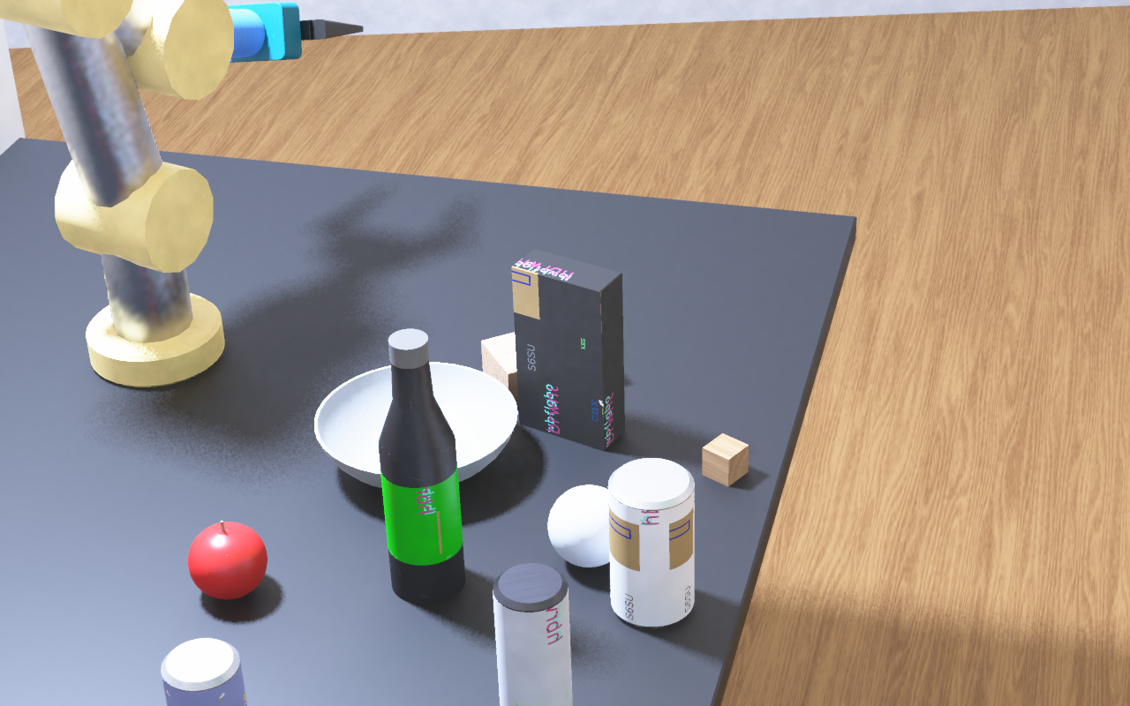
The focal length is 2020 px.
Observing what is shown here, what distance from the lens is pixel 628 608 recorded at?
1.574m

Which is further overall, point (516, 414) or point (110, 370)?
point (110, 370)

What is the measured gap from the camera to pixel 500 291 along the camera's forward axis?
6.661 ft

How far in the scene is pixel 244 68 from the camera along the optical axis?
13.981 ft

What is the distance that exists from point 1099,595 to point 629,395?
43.60 inches

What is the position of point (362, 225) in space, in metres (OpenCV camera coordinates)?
(-0.216, -0.136, 2.158)

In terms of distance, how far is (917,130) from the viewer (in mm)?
3915

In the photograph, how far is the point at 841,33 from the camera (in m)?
4.318

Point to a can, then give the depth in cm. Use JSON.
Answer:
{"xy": [651, 542], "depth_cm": 153.1}

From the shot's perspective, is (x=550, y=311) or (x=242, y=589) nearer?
(x=242, y=589)

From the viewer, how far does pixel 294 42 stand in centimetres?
193.8

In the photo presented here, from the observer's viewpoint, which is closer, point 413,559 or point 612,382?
point 413,559

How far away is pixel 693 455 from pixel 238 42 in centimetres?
57.6

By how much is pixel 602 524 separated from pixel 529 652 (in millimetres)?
210

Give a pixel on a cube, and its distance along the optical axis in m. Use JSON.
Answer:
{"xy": [725, 460], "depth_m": 1.725}

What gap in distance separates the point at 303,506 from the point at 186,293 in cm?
29.3

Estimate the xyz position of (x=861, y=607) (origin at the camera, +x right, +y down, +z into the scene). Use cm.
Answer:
(39.5, 34.0, 270.1)

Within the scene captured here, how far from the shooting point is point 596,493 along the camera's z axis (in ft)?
5.324

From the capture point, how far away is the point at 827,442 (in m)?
3.030
